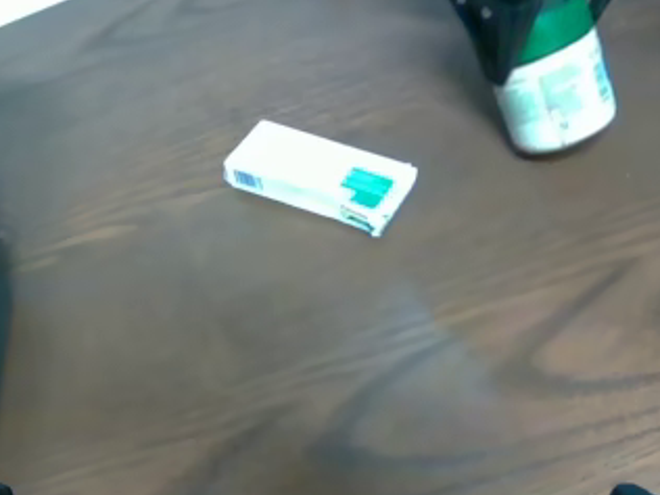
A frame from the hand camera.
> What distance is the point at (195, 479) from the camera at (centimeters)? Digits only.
37.3
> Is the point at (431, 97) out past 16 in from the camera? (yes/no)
yes
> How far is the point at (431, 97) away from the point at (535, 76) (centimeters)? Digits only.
11.2
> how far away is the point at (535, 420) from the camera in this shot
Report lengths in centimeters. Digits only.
36.4
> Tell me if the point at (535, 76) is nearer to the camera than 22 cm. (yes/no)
no
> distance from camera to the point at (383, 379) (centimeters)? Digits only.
39.1
